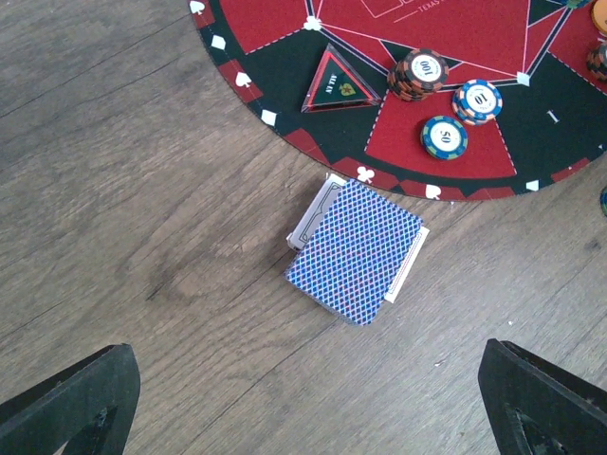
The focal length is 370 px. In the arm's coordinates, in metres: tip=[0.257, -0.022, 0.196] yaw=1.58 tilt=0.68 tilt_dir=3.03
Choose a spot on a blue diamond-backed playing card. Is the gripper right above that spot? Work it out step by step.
Blue diamond-backed playing card: at (346, 265)
Spot straight below the gripper: (286, 337)
Error right in the image: about 0.039 m
Error up in the image: about 0.049 m
Image right, in the arm's axes = (cos(yaw), sin(yaw)) = (cos(1.58), sin(1.58)) = (-0.009, 1.000)
Image up, in the arm's axes = (-sin(yaw), cos(yaw)) = (-1.000, -0.009)
Move = error right * image right + error up * image up = 0.039 * (-0.009, 1.000) + 0.049 * (-1.000, -0.009) = (-0.049, 0.039) m
Goal = tip + move = (0.257, -0.022) + (-0.049, 0.039) = (0.208, 0.017) m
Length of the move = sqrt((-0.049)^2 + 0.039^2) = 0.063 m
Lined up (within 0.02 m)? 0.063 >= 0.02, so no
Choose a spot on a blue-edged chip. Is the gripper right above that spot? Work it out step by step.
Blue-edged chip: at (443, 133)
Spot straight below the gripper: (286, 337)
Error right in the image: about 0.134 m
Error up in the image: about 0.167 m
Image right, in the arm's axes = (cos(yaw), sin(yaw)) = (cos(1.58), sin(1.58)) = (-0.009, 1.000)
Image up, in the arm's axes = (-sin(yaw), cos(yaw)) = (-1.000, -0.009)
Move = error right * image right + error up * image up = 0.134 * (-0.009, 1.000) + 0.167 * (-1.000, -0.009) = (-0.168, 0.132) m
Goal = tip + move = (0.257, -0.022) + (-0.168, 0.132) = (0.089, 0.110) m
Length of the move = sqrt((-0.168)^2 + 0.132^2) = 0.214 m
Lined up (within 0.02 m)? 0.214 >= 0.02, so no
